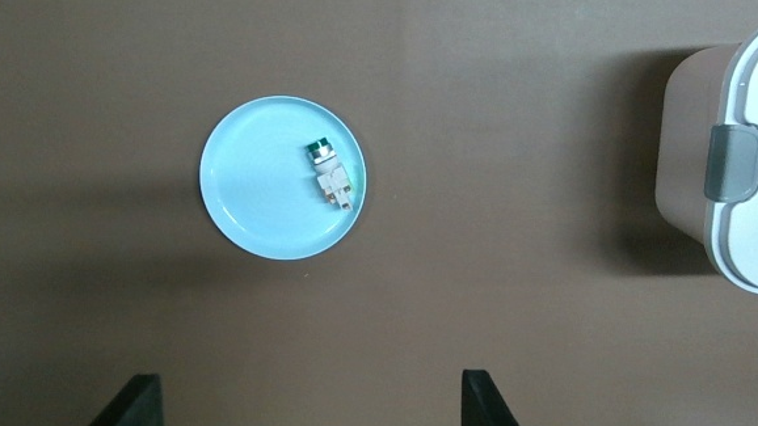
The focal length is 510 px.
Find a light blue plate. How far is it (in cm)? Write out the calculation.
Location: (265, 199)
Endpoints: (224, 119), (341, 236)
Size in the image = sqrt((341 - 224)^2 + (236 - 119)^2) = 165 px
Physical size: about 18.3 cm
Depth = focal length * physical size / size in the image = 510 * 18.3 / 165 = 56.6 cm
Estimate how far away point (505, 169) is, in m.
0.571
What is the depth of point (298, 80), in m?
0.555
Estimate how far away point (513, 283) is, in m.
0.598
